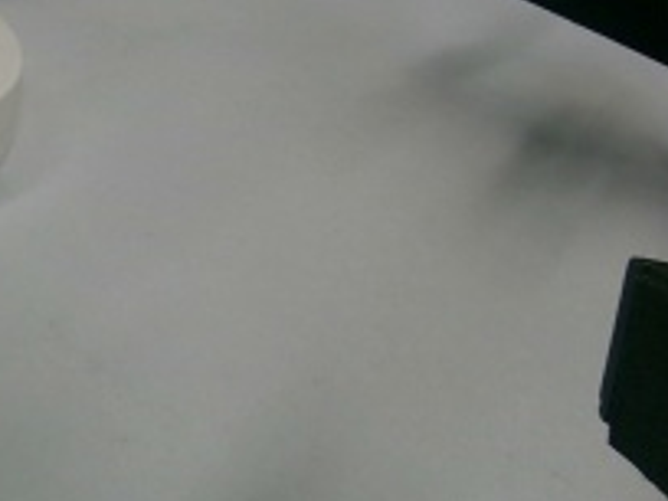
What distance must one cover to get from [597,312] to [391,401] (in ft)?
0.374

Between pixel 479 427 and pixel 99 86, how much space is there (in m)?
0.190

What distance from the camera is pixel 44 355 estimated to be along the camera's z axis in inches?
6.99

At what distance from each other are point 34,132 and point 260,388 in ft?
0.414

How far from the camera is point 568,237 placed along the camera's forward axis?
1.088 ft

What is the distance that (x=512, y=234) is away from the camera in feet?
1.038

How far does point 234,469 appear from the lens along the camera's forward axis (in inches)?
7.01

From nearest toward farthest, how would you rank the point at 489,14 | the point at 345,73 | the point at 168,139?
the point at 168,139 → the point at 345,73 → the point at 489,14

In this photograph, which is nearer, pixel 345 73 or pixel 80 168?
pixel 80 168

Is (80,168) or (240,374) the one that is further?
(80,168)

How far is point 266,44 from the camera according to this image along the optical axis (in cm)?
36.3

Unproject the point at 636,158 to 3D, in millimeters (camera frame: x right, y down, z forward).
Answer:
(161, -50, 423)

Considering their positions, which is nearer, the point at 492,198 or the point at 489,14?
the point at 492,198

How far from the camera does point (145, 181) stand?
24.6 cm

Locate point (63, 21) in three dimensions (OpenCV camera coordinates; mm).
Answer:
(-123, -105, 307)

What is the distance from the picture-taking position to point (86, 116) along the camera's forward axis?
26.1 centimetres

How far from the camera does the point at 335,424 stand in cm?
20.3

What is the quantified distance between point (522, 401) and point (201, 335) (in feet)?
0.344

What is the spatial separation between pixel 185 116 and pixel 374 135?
93 millimetres

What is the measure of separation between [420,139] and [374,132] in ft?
0.081

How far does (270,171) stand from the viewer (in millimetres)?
281

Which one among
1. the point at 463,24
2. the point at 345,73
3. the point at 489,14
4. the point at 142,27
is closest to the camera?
the point at 142,27

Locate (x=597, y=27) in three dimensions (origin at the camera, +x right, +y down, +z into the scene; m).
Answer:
(0.210, -0.182, 0.626)
